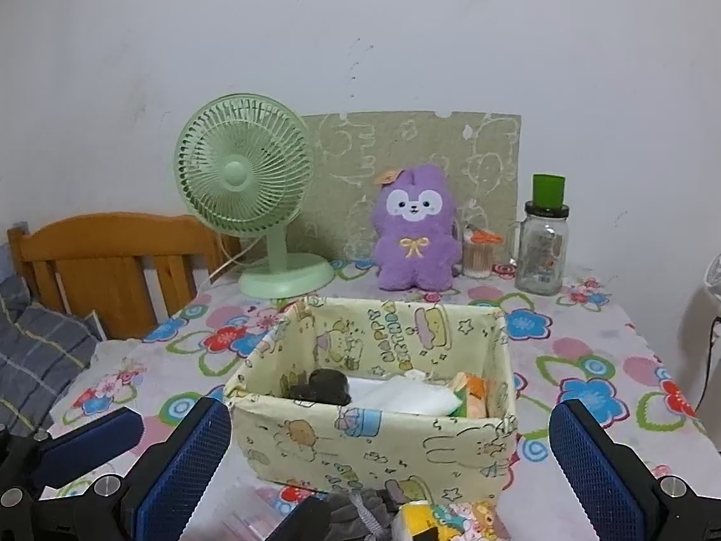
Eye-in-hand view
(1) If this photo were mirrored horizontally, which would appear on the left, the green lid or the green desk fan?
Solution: the green lid
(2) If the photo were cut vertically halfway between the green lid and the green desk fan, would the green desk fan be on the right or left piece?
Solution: left
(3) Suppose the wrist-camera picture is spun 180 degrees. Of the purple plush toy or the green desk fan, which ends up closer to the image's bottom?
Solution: the green desk fan
